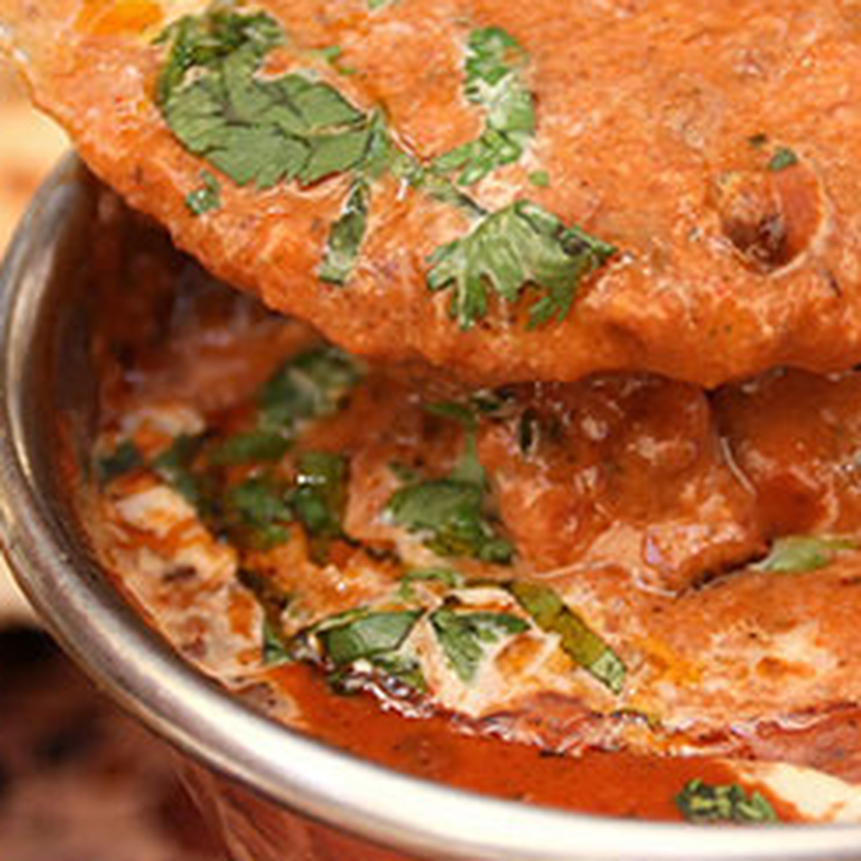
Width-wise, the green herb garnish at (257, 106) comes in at one centimetre.
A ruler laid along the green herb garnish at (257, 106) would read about two centimetres.
